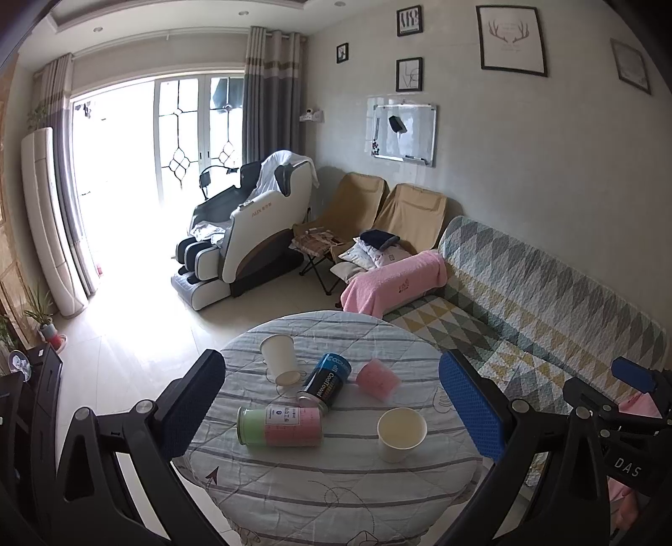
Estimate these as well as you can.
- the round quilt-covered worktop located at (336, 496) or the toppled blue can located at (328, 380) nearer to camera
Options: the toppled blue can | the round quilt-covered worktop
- the round quilt-covered worktop
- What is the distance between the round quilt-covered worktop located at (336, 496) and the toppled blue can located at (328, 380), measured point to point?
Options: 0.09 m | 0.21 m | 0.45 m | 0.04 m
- 0.21 m
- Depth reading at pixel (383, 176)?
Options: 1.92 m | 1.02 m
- 1.92 m
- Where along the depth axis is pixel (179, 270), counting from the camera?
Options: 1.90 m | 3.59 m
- 1.90 m
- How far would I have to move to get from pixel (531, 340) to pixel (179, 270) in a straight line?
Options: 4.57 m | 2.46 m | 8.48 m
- 2.46 m
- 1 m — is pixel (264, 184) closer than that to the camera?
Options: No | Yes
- No
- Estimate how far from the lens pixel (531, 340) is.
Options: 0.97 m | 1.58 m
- 0.97 m
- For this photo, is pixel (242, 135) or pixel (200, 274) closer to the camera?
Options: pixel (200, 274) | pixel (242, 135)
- pixel (200, 274)
